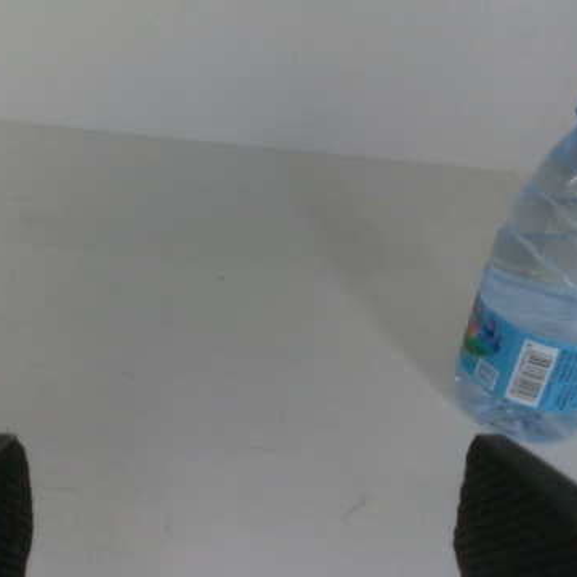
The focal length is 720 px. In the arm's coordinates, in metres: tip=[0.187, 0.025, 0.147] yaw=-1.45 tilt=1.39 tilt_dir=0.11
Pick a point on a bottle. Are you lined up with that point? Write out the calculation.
Bottle: pixel (566, 255)
Spot straight below the gripper: below the image
Offset right in the image ~ 0.138 m
Offset up in the image ~ 0.176 m
Image right, in the arm's axes = (cos(yaw), sin(yaw)) = (cos(-1.45), sin(-1.45)) = (0.121, -0.993)
Image up, in the arm's axes = (-sin(yaw), cos(yaw)) = (0.993, 0.121)
Move = offset right * image right + offset up * image up = 0.138 * (0.121, -0.993) + 0.176 * (0.993, 0.121) = (0.191, -0.116) m
New position = tip + move = (0.187, 0.025) + (0.191, -0.116) = (0.378, -0.091) m
Distance to move = sqrt(0.191**2 + (-0.116)**2) = 0.223 m
Lined up (within 0.02 m)? 0.223 >= 0.02, so no
